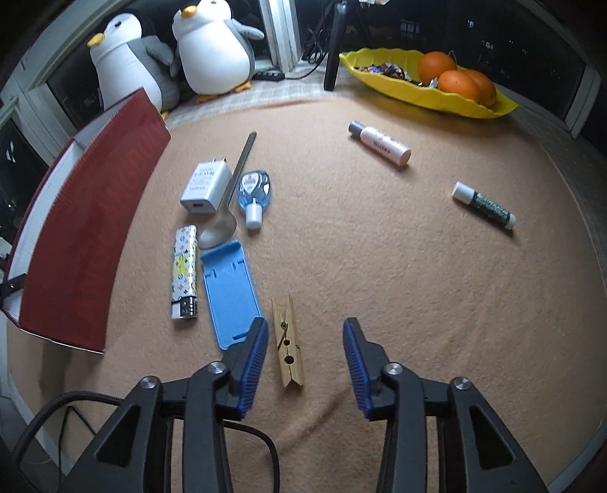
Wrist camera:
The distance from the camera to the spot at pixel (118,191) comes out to 19 cm.
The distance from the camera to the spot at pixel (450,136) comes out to 22 cm.
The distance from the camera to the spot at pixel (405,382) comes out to 7 cm.
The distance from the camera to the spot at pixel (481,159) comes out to 20 cm.
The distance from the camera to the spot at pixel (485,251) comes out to 16 cm.
